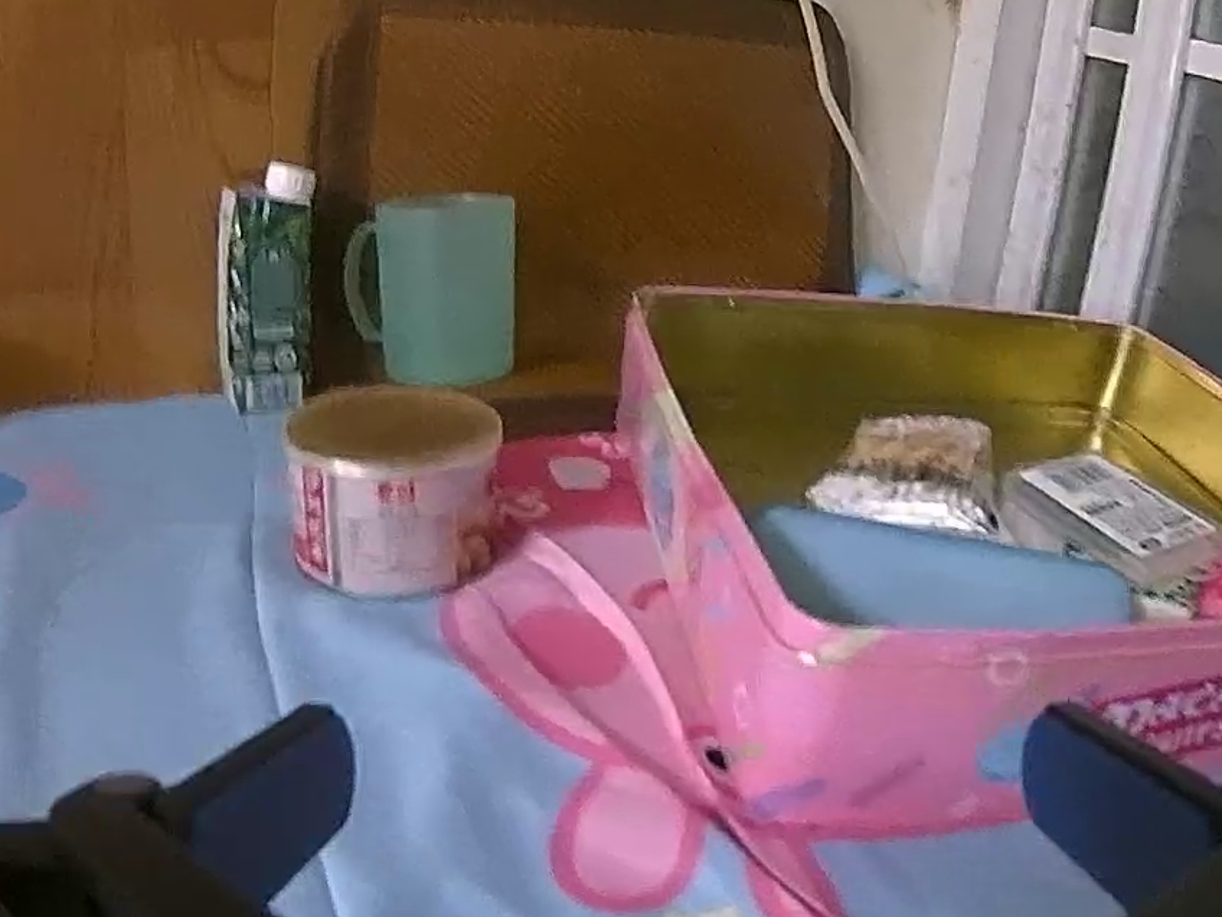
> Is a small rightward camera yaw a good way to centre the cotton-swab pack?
yes
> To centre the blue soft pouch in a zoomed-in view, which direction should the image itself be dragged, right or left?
left
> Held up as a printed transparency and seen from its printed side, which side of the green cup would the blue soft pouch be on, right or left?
right
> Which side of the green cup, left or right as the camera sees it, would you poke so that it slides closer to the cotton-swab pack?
left
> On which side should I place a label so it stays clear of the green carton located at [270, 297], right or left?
right
